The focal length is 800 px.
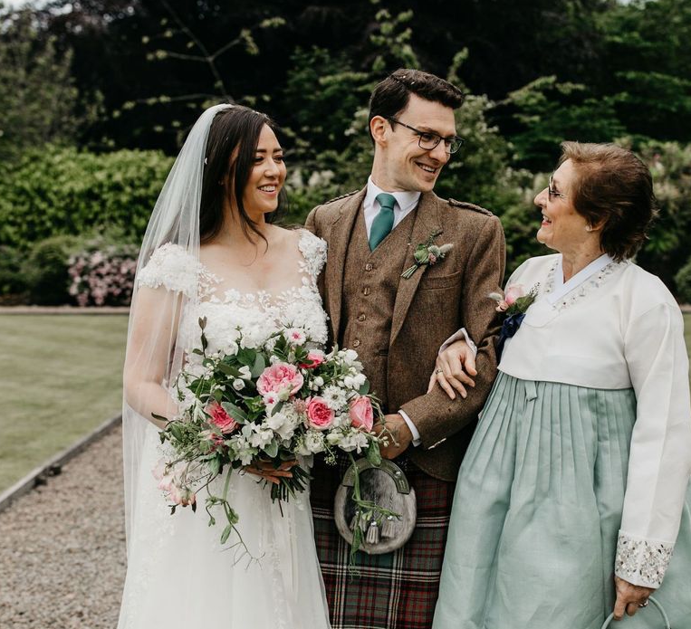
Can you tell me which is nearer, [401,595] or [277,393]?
[277,393]

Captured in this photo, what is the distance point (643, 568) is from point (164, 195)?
6.25ft

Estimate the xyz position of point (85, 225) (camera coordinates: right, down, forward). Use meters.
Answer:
(-4.45, -1.52, 13.64)

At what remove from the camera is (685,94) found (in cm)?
1677

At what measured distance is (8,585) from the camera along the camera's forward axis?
419cm

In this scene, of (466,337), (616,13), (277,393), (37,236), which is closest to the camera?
(277,393)

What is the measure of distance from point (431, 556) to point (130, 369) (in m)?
1.15

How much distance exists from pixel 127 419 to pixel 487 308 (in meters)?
1.30

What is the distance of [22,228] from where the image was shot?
1374cm

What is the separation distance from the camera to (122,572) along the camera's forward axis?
4338 millimetres

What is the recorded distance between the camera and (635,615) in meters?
2.23

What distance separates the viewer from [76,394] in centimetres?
774

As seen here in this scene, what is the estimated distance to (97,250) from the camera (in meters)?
12.4

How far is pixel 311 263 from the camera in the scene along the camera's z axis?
2764 millimetres

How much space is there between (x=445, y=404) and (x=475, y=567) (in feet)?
1.60

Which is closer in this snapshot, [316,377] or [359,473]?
[316,377]

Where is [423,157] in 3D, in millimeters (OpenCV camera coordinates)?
(254, -515, 2600)

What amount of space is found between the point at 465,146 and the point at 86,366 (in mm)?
4655

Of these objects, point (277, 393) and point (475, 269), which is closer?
point (277, 393)

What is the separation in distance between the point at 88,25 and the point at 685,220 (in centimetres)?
1152

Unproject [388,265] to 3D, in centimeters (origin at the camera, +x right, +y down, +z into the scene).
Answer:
(14, -16, 260)

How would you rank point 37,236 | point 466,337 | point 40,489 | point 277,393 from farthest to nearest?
point 37,236 > point 40,489 > point 466,337 > point 277,393

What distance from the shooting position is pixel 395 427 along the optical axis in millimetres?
2430
